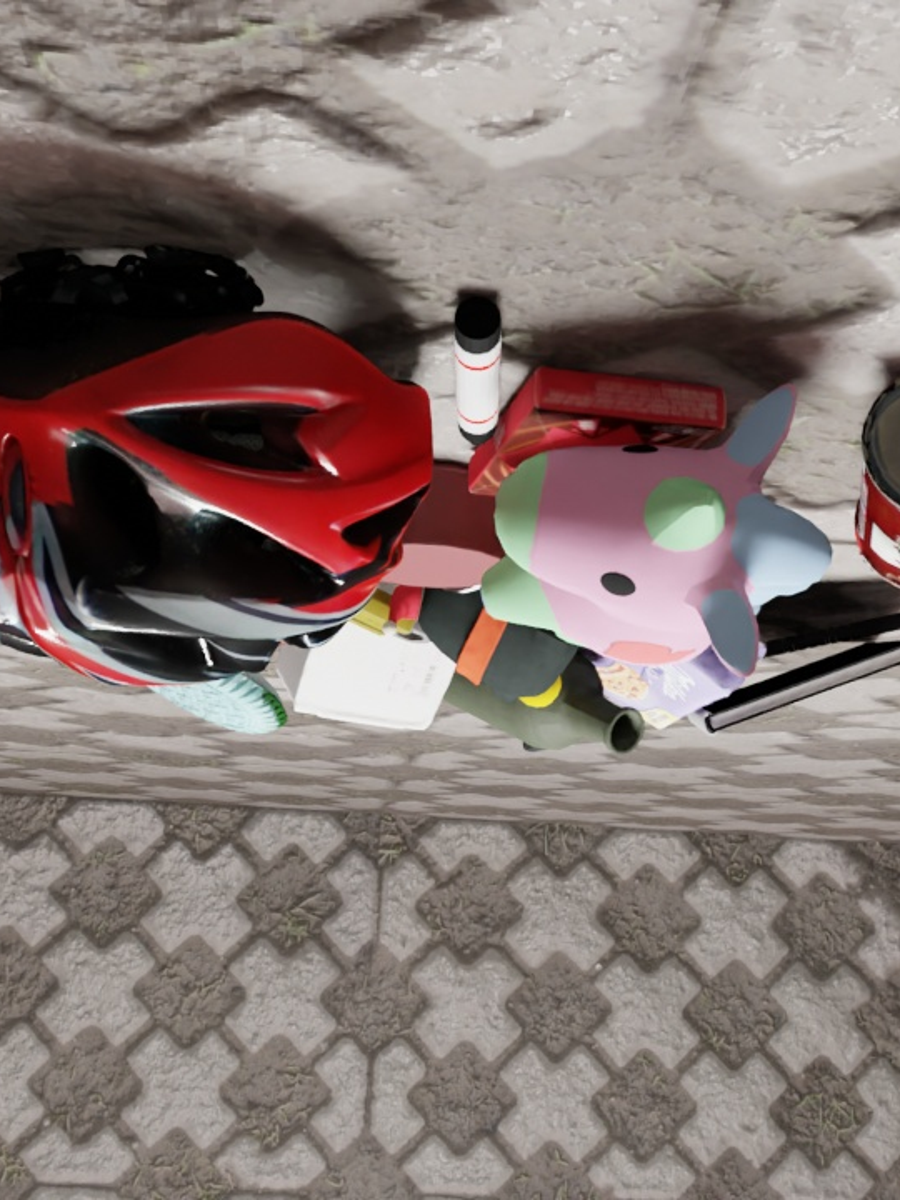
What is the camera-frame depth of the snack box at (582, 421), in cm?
73.1
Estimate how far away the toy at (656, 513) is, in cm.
70.2
